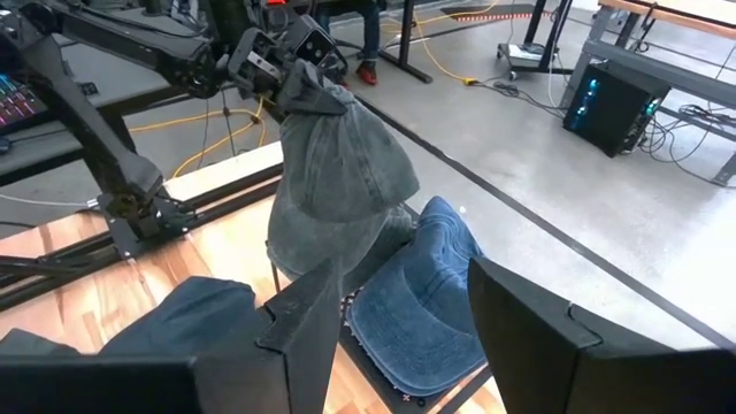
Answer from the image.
Measured in the wrist cam image, the dark blue hat located at 409,315's vertical distance from the end effector's aim line is 19.8 centimetres down.
The approach-axis offset between the TCP and the grey hat located at 349,170 is 30.1 centimetres.
The approach depth from the fingertips to the dark blue hat located at 409,315 is about 24.6 centimetres.
To bring the tool in line with the grey hat located at 349,170, nudge it left.
